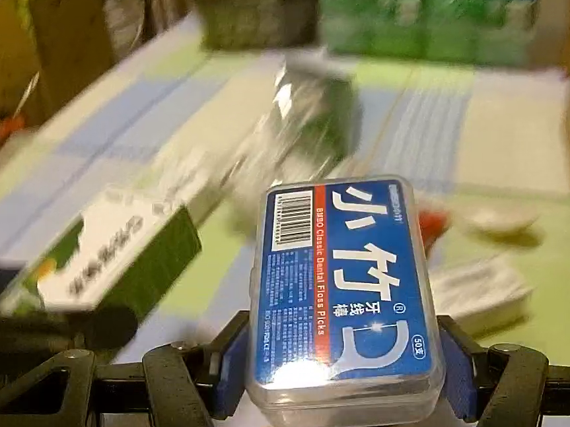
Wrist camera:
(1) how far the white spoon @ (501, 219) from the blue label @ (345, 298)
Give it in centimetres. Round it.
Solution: approx. 25 centimetres
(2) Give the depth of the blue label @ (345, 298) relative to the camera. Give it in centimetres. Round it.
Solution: approx. 12 centimetres
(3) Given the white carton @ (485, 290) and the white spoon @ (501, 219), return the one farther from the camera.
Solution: the white spoon
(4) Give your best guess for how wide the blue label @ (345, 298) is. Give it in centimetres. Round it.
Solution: approx. 4 centimetres
